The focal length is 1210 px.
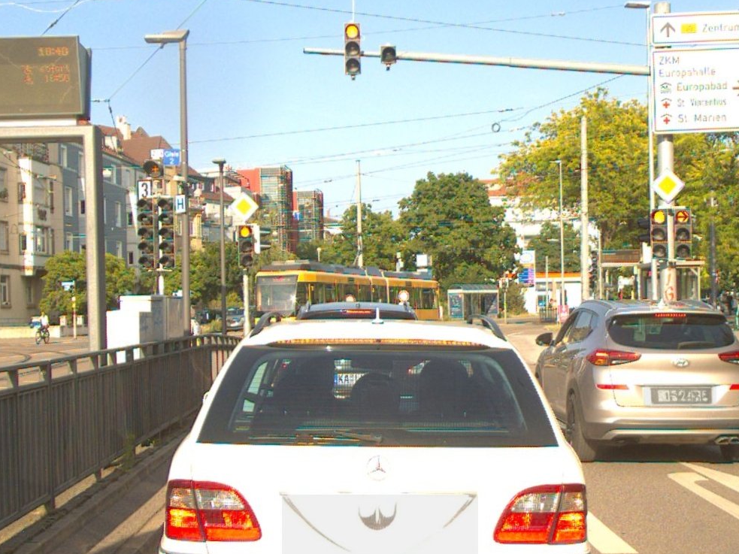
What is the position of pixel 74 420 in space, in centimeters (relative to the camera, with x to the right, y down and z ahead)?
(-205, 95, 845)

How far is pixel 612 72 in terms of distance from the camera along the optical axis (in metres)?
20.8

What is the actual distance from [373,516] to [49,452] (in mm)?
3805

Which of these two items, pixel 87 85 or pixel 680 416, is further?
pixel 680 416

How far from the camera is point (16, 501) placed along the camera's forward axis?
6936 mm

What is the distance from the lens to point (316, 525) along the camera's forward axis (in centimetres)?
430

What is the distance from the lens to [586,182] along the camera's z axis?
234 ft

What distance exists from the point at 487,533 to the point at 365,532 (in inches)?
17.6

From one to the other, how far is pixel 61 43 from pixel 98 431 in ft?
9.86

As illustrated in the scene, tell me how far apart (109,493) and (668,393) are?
5.79m

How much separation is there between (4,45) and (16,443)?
4.00m

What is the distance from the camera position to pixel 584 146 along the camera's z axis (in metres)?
68.3

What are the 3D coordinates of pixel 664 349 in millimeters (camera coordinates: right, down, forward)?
(2893, 685, 11847)

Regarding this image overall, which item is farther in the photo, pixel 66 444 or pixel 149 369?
pixel 149 369

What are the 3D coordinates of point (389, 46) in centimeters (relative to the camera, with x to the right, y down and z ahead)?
(33, -368, 2048)

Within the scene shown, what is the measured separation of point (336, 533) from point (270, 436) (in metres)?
0.42

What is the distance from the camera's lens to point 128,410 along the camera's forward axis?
406 inches

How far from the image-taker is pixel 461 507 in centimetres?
443

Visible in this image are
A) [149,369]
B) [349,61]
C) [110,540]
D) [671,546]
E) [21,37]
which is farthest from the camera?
[349,61]

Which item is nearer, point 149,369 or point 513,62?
point 149,369

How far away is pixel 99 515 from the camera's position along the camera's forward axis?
827 cm

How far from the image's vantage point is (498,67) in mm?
20947

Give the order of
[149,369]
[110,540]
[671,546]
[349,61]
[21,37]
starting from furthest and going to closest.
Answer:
[349,61]
[149,369]
[21,37]
[671,546]
[110,540]
